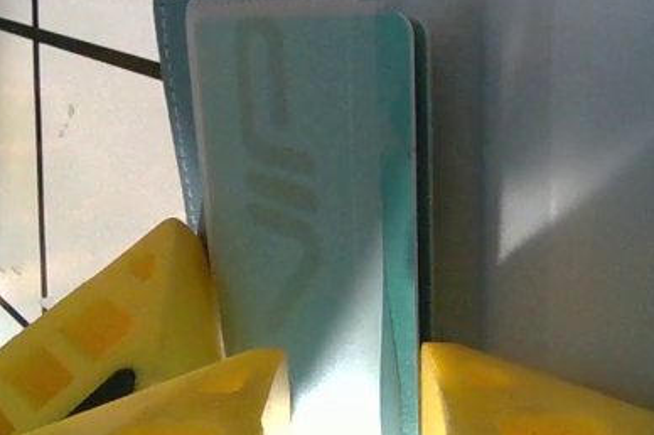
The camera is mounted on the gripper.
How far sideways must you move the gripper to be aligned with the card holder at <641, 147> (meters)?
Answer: 0.035 m to the right
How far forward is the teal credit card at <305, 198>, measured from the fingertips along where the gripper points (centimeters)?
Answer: 2.2 cm
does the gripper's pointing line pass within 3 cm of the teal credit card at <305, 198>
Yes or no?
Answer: yes
